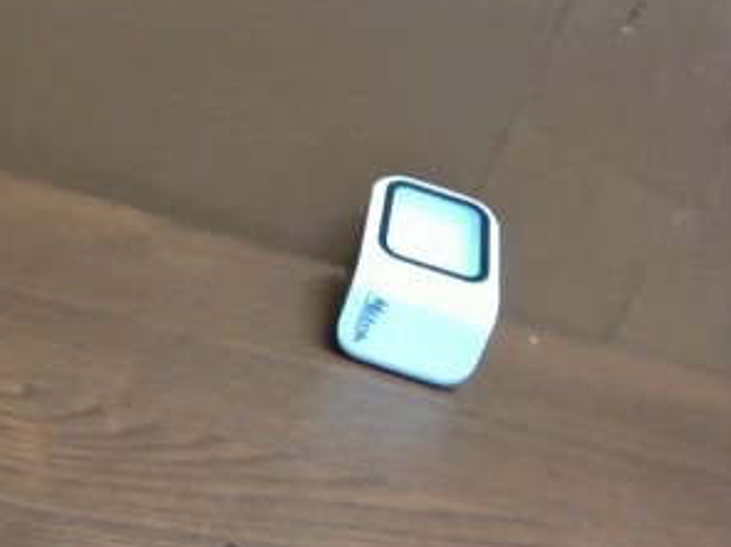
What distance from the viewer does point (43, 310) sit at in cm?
43.4

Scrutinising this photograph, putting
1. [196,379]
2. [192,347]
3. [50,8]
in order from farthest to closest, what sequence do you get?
1. [50,8]
2. [192,347]
3. [196,379]

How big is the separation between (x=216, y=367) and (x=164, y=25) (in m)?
0.265

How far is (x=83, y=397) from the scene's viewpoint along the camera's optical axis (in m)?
0.377

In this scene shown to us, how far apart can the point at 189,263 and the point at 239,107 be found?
125 millimetres

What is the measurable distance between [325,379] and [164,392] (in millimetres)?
106

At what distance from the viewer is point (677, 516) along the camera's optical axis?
482mm

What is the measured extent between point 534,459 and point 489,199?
0.221 meters

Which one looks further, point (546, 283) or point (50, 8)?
point (546, 283)

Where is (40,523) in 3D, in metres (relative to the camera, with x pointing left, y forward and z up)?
(0.128, 0.296, -0.099)

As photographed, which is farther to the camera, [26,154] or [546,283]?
[546,283]

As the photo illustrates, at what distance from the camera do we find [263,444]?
1.309 feet

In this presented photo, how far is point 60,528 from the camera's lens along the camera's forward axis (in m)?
0.299

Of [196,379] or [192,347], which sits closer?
[196,379]

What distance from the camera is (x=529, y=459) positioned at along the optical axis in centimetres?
48.1

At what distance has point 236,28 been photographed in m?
0.571

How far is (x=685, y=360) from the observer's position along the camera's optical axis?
702mm

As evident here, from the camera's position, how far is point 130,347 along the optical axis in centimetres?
43.3

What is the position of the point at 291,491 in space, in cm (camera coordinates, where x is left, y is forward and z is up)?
(3.5, 37.5, -10.3)

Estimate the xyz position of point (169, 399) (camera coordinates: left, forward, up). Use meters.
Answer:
(0.101, 0.404, -0.065)

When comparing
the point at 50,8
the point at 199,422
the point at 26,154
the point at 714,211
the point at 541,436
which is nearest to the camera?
the point at 199,422

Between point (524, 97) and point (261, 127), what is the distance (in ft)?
0.609

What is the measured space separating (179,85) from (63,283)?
0.625 ft
